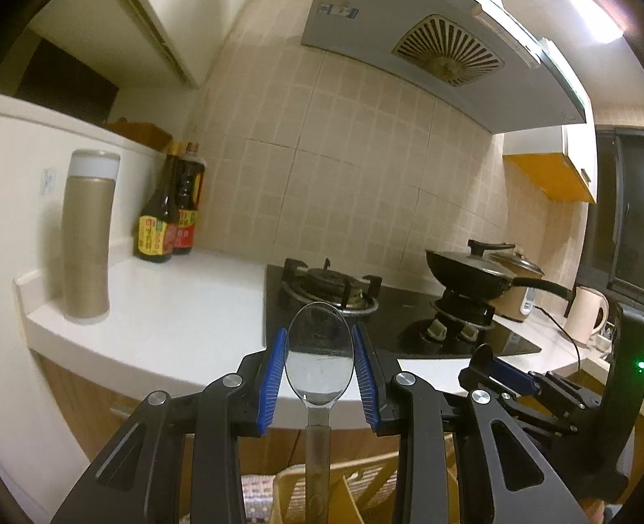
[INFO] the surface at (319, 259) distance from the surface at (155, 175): 21.9 inches
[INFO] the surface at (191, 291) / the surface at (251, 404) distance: 15.2 inches
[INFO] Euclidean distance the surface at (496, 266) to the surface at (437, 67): 24.7 inches
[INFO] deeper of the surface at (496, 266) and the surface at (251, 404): the surface at (496, 266)
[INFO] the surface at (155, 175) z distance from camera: 20.2 inches
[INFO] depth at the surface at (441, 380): 11.9 inches
